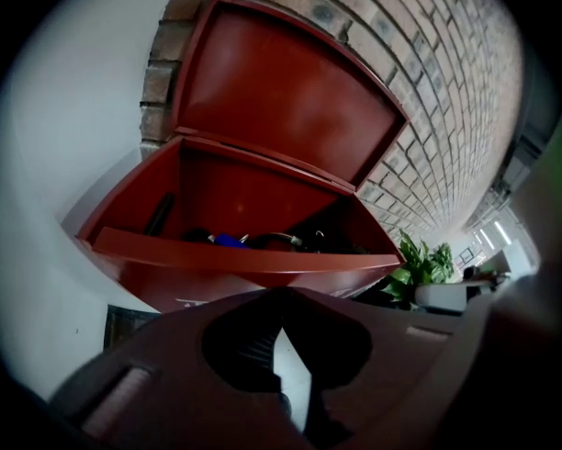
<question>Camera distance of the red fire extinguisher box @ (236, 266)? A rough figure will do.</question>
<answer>About 8 cm.</answer>
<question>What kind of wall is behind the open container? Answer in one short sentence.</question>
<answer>It is a brick wall.</answer>
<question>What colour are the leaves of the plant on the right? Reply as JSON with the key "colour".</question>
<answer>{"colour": "green"}</answer>
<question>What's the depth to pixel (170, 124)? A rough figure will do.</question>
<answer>About 15 cm.</answer>
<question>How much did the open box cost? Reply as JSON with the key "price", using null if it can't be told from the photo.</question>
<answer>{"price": null}</answer>
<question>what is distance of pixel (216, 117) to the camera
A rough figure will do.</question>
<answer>About 15 cm.</answer>
